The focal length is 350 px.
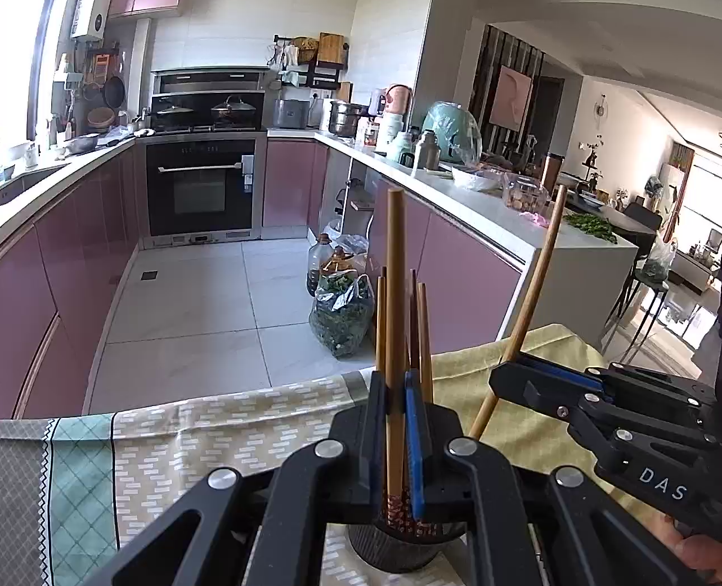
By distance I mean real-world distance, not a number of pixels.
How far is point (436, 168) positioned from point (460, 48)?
87.7 centimetres

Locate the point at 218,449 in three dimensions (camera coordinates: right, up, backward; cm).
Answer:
(-14.2, -15.1, -29.2)

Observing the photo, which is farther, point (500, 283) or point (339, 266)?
point (339, 266)

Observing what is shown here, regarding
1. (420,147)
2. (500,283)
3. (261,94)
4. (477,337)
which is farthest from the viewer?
(261,94)

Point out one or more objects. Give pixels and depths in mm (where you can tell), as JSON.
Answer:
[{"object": "dark mesh holder", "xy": [396, 550]}, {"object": "oven", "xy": [202, 193], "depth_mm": 2086}, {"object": "wooden chopstick", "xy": [394, 288]}, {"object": "floor", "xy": [291, 355], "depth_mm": 1480}, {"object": "patterned cloth", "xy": [193, 435], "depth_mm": 295}]

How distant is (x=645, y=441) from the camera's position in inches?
3.29

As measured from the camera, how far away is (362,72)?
2133 mm

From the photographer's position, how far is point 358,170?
167.5 cm

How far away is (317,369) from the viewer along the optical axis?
1.423 m

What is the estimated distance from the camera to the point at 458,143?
1529mm

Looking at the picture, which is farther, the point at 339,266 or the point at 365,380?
the point at 339,266

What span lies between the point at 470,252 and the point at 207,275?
5.276 feet

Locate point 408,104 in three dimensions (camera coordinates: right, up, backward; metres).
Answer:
(0.232, 0.988, -1.612)

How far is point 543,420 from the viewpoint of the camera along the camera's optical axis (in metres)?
0.366

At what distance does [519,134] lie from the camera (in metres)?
3.313

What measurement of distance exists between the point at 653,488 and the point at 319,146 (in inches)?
91.94

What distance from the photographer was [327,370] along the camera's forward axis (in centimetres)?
142.6

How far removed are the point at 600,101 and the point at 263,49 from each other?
4.284 metres
